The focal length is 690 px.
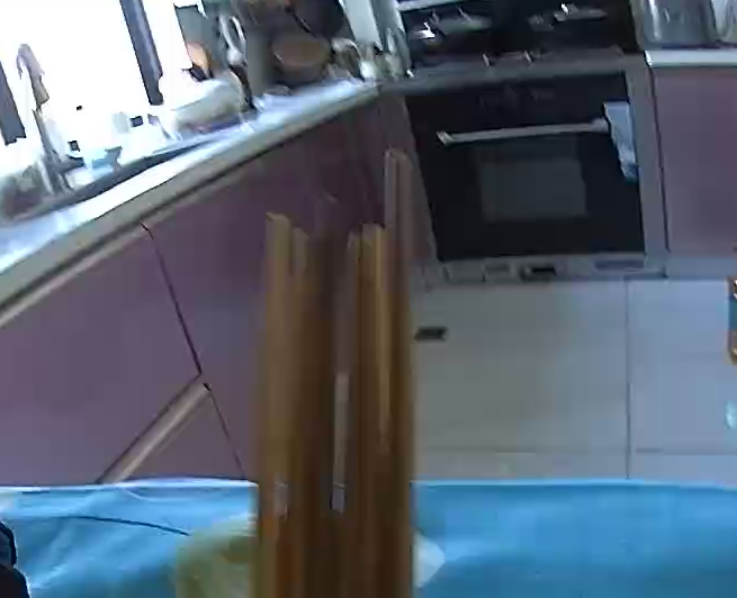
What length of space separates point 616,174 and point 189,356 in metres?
1.58

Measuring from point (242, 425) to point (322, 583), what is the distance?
1256mm

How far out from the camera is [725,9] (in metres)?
2.24

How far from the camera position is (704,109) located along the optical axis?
6.555 feet

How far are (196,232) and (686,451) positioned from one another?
1.15m

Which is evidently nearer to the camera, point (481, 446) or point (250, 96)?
point (481, 446)

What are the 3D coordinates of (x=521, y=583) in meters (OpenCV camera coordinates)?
(0.066, 0.117, 0.266)

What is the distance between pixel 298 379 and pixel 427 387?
1.78m

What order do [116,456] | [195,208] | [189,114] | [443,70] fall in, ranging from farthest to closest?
[443,70] → [189,114] → [195,208] → [116,456]

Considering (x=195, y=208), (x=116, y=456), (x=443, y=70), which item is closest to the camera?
(x=116, y=456)

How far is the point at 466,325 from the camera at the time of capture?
2.23 m

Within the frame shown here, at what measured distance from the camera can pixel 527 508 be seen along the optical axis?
0.988 feet

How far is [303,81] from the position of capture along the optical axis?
2673mm

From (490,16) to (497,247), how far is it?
86.3cm

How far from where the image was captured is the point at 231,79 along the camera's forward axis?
87.60 inches

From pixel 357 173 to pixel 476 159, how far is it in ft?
1.42

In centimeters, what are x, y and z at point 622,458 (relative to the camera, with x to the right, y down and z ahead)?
(58.0, 34.0, 146.2)

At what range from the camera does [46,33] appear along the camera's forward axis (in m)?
1.85

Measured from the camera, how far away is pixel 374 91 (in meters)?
2.26

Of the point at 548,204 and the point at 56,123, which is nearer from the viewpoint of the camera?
the point at 56,123

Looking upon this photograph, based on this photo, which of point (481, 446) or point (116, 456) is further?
point (481, 446)

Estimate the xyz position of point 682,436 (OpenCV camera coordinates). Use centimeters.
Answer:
(74.0, 29.2, 148.2)

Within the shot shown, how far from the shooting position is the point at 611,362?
1.84 meters
